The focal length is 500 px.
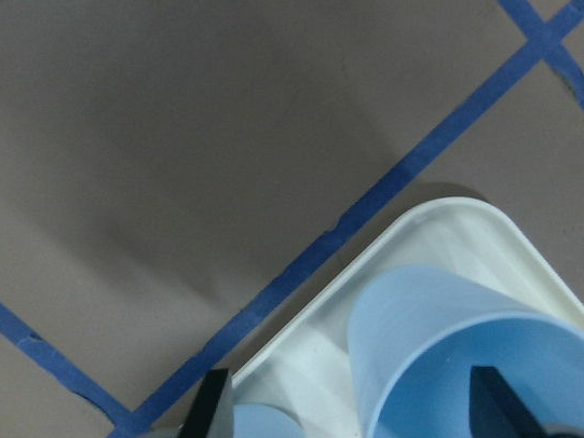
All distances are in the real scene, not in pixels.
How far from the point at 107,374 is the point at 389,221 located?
13.6 centimetres

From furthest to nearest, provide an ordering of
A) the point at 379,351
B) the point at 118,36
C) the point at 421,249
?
the point at 421,249 → the point at 118,36 → the point at 379,351

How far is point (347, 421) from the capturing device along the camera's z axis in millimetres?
226

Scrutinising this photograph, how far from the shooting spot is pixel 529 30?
20.4 cm

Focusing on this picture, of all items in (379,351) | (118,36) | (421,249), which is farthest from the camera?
(421,249)

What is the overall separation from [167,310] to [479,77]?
0.163m

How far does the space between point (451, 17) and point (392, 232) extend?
0.298 feet

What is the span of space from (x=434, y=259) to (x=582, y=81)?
0.328 ft

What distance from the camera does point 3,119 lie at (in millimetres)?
192

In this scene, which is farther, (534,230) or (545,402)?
(534,230)

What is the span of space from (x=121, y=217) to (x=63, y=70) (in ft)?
0.195

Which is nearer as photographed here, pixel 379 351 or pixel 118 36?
pixel 379 351

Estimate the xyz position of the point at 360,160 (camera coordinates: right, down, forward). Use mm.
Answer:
(28, -25, 208)

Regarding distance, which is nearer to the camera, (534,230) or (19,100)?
(19,100)

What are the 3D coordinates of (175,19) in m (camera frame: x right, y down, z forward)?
(-0.044, -0.076, 0.191)

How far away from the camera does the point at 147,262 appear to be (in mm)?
208

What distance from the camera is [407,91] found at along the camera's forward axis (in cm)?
20.4

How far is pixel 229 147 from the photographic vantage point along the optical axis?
0.662ft

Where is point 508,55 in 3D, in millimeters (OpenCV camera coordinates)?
(91, -68, 205)

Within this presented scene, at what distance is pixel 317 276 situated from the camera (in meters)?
0.215

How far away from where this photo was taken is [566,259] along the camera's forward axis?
225mm

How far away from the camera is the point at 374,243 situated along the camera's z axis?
0.678 feet
